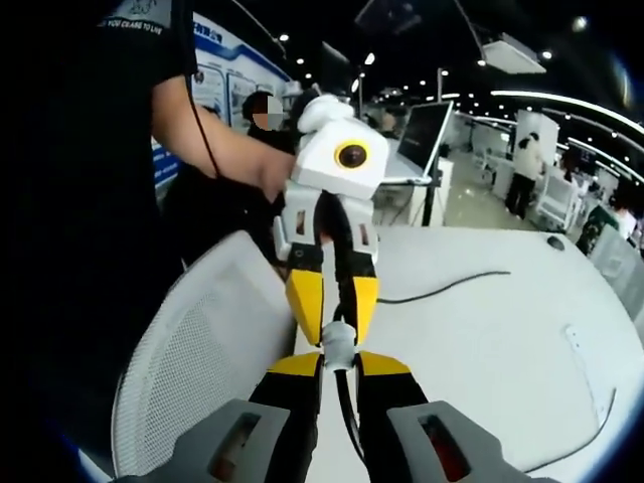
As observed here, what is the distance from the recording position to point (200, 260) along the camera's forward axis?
9.57 inches

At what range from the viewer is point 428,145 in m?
0.51

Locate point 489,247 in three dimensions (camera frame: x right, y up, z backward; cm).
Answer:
(46.9, 0.9, -50.8)

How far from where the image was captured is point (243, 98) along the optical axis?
2.00m

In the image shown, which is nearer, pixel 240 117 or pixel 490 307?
pixel 490 307

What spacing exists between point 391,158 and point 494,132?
5.11m

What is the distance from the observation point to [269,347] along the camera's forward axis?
295mm

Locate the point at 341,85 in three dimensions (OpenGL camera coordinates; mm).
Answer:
(66, 1121, -1127)

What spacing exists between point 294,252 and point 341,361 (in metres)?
0.08

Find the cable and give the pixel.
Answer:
(349, 408)

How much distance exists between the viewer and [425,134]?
53.2 cm

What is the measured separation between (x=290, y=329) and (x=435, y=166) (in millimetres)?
660

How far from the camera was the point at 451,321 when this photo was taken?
322mm

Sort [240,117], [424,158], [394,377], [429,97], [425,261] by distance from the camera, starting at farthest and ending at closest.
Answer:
[429,97]
[240,117]
[424,158]
[425,261]
[394,377]

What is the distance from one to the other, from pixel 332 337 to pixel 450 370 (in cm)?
25.3

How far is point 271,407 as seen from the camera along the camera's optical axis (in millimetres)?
52

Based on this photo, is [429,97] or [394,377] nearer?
[394,377]

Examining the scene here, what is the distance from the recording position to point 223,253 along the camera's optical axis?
27.6 centimetres
